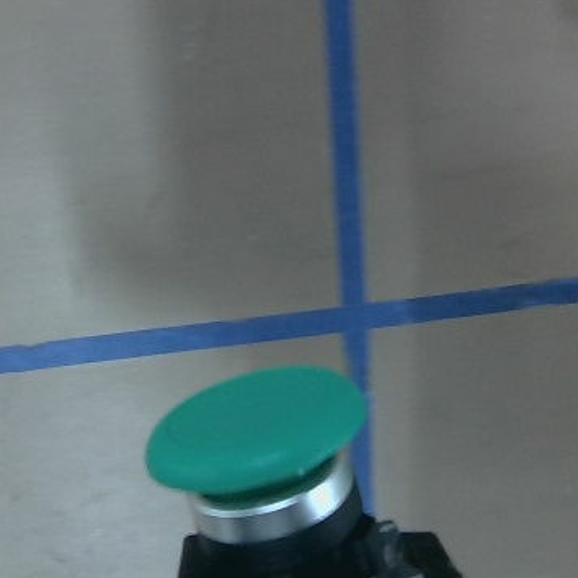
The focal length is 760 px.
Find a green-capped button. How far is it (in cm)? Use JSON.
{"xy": [258, 430], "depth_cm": 14.4}
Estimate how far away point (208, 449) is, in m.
0.142
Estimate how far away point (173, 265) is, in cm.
27.3
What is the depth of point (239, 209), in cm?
27.2
